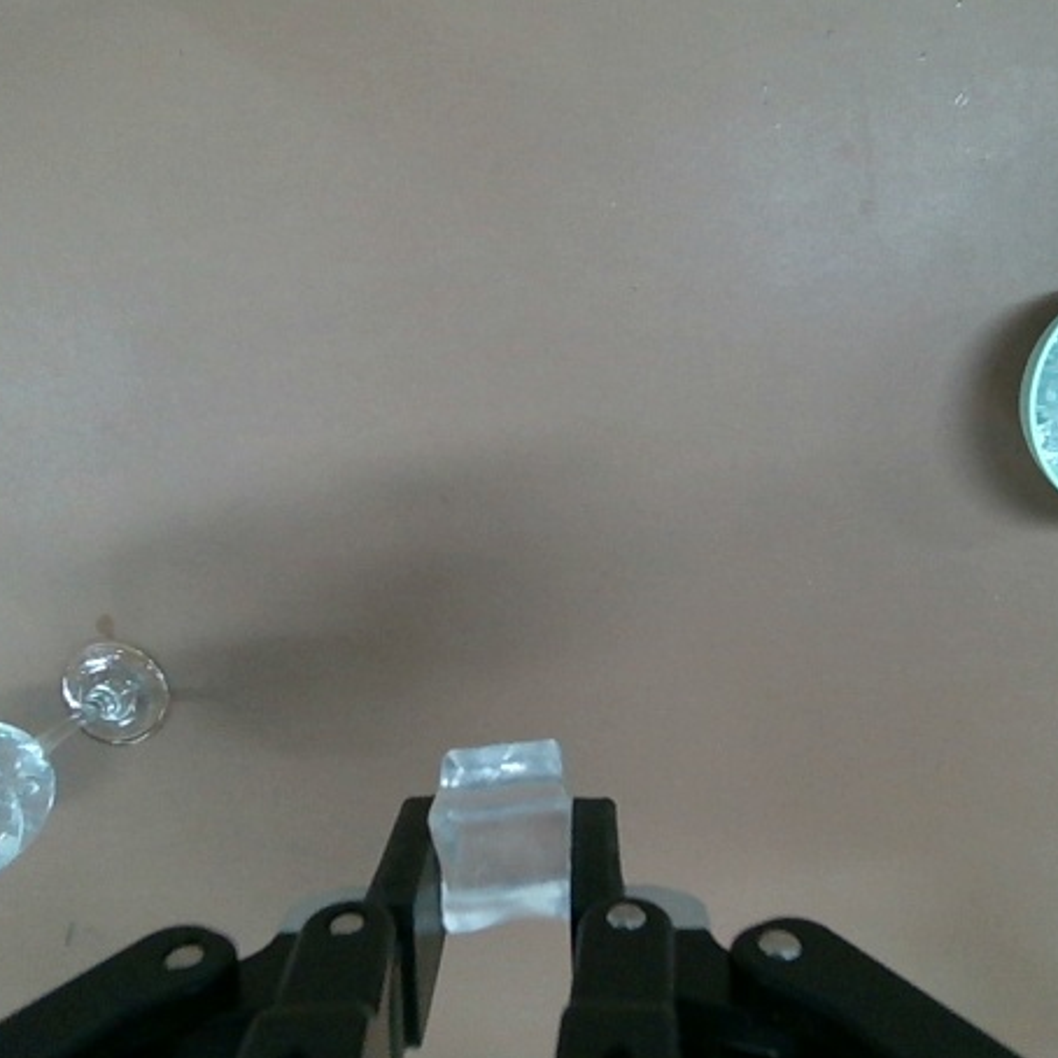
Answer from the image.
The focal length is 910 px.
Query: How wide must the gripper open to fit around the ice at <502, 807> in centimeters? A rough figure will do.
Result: 2 cm
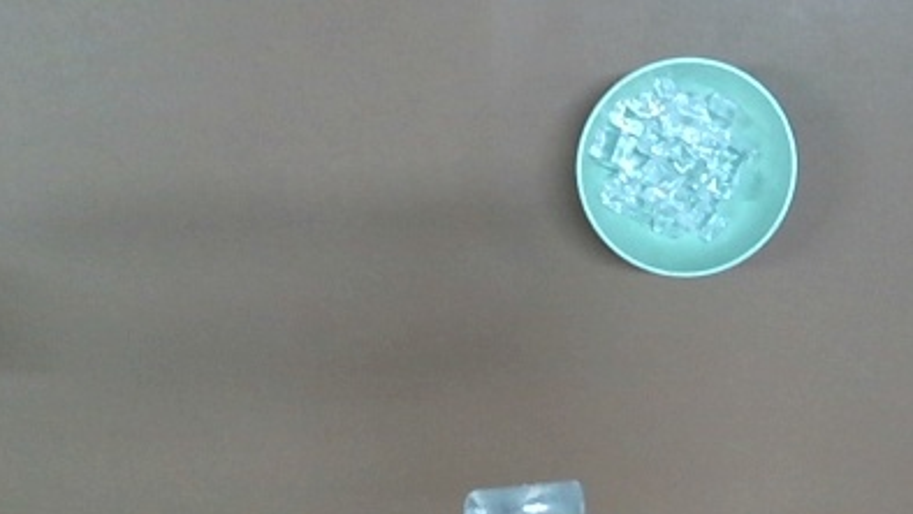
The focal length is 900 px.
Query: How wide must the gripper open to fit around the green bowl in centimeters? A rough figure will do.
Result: 13 cm
